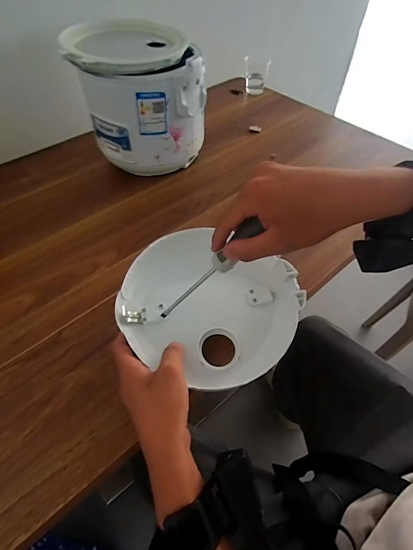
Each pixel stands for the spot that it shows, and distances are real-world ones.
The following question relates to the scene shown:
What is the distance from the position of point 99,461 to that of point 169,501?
0.335 ft

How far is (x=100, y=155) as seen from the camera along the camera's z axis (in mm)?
628

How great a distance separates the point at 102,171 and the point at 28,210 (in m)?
0.153

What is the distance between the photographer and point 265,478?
1.642ft

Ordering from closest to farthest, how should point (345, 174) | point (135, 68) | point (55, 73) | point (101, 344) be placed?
1. point (345, 174)
2. point (101, 344)
3. point (135, 68)
4. point (55, 73)

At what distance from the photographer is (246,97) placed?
2.774 feet

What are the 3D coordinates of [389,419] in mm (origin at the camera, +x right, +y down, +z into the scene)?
(280, 222, 477)

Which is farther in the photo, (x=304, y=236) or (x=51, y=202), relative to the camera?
(x=51, y=202)

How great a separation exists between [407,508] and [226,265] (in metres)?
0.307

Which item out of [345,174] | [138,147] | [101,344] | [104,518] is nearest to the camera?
[345,174]

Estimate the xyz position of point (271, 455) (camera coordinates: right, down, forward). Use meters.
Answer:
(0.196, 0.543, 0.931)

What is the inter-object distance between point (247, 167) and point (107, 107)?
0.913 ft

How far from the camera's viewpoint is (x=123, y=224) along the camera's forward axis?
0.522 meters

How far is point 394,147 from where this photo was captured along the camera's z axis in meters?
0.667

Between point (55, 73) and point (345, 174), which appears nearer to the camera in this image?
point (345, 174)

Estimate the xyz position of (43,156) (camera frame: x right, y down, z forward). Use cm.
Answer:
(-34.7, -25.2, 66.2)

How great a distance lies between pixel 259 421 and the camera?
99.0 centimetres

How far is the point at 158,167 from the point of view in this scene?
574 mm

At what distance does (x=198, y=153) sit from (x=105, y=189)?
0.692 feet

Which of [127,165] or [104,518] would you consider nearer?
[127,165]

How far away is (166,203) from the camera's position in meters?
0.555

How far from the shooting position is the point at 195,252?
415 mm

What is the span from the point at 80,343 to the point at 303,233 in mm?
300
